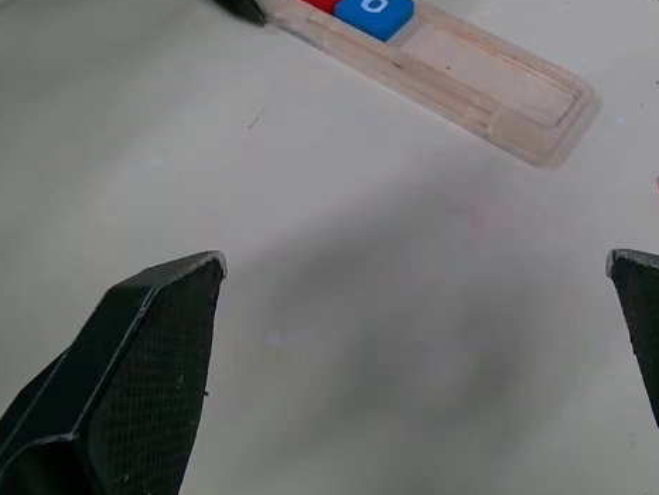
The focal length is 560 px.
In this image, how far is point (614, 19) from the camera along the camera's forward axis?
0.28 m

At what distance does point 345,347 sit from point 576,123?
0.15m

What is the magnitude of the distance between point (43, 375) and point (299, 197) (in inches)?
6.68

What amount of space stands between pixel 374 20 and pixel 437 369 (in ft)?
0.55

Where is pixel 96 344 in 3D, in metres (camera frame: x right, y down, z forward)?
(-0.027, 0.011, 0.068)

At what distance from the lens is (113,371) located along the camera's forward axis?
0.06 m

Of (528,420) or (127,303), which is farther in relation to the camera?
(528,420)

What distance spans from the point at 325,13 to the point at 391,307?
0.16 metres

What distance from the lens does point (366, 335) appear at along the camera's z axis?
7.71 inches

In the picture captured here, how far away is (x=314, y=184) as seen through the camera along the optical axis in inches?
9.20

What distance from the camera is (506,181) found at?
0.23 meters

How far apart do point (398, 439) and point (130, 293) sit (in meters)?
0.12

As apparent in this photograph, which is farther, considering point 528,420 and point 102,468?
point 528,420

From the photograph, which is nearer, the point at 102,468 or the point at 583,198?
the point at 102,468

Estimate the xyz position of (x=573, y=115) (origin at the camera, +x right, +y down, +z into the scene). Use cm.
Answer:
(11.0, -6.0, 24.4)

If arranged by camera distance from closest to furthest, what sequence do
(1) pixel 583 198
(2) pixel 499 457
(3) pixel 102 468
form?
(3) pixel 102 468 → (2) pixel 499 457 → (1) pixel 583 198

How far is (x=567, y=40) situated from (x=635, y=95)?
46 mm

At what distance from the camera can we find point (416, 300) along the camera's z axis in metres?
0.20

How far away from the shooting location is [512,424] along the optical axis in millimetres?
172

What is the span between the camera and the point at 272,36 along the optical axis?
0.922 feet

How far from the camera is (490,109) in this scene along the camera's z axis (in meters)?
0.24

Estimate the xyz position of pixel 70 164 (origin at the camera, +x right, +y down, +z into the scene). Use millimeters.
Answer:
(-112, -36, 249)

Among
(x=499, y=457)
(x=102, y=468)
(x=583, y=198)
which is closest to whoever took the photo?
(x=102, y=468)
